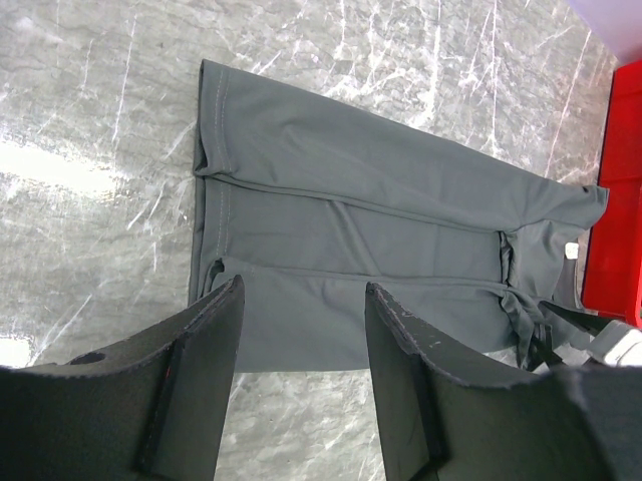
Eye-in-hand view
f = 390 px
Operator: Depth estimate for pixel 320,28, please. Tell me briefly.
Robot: Close to 13.5 inches.
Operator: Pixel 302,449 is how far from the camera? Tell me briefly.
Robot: About 13.6 inches from the camera.
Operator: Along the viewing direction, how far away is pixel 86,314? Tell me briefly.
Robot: Depth: 10.0 inches.
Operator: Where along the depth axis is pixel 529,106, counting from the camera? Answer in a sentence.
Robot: Pixel 529,106 sits about 20.4 inches away.
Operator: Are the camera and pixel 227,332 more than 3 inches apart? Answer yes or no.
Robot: yes
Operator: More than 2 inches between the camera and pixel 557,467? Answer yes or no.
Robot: no
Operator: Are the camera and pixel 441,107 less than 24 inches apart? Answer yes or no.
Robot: yes
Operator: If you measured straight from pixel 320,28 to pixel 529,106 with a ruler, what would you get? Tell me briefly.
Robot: Around 12.9 inches.
